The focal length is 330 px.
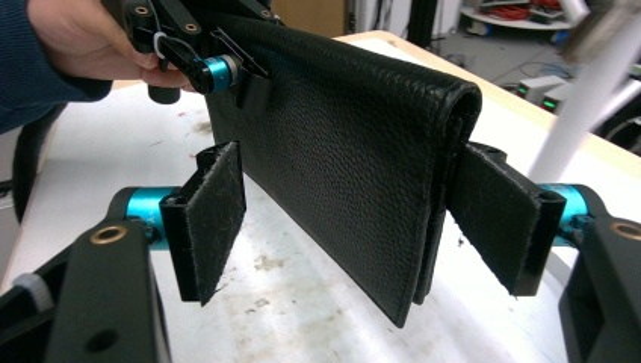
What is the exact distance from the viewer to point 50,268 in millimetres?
66

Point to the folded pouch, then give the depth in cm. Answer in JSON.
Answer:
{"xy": [348, 159], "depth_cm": 11.9}

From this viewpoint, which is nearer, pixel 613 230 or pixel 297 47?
pixel 613 230

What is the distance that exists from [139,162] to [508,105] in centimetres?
42.9

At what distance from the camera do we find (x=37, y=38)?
0.228m

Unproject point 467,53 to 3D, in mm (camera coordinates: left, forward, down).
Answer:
(-1020, 2260, -880)

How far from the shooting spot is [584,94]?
0.614ft

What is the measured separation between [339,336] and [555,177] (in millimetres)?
179

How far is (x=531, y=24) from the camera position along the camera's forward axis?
7.432ft

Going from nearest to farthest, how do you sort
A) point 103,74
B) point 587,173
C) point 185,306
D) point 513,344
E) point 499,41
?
point 513,344 → point 185,306 → point 103,74 → point 587,173 → point 499,41

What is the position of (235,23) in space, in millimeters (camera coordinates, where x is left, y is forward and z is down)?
(44, 171, -82)

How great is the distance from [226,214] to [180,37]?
11.2cm

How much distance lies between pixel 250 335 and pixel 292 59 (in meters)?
0.162

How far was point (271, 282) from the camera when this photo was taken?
0.228 metres

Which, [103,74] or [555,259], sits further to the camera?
[103,74]

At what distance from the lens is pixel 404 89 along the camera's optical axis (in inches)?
3.54

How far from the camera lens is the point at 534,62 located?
2.107 metres

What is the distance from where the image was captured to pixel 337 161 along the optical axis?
0.126m
